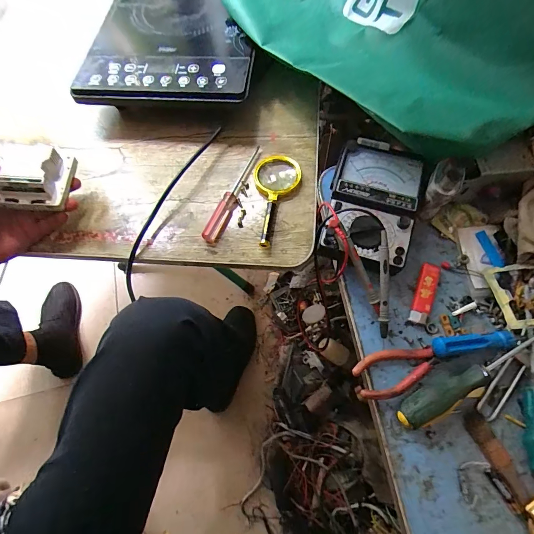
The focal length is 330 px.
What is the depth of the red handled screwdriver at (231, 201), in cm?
47.1
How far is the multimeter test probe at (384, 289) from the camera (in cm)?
39.9
